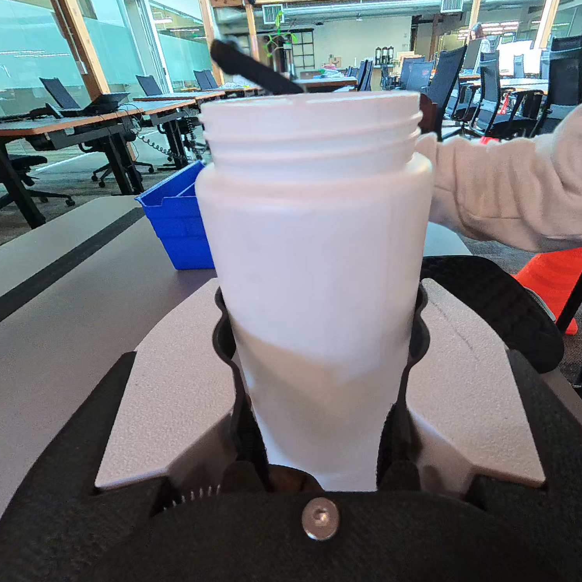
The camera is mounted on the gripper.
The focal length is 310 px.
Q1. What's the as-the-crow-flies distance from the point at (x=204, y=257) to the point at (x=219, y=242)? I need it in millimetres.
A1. Looks like 359 millimetres.

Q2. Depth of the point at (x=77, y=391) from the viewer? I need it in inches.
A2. 11.2 inches or so.

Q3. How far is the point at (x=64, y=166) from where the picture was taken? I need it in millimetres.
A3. 4857 millimetres from the camera.

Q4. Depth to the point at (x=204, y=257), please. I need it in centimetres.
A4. The point at (x=204, y=257) sits about 43.4 centimetres away.

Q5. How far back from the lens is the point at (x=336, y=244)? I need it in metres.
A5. It's about 0.076 metres away.

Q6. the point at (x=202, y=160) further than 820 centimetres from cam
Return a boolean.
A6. False

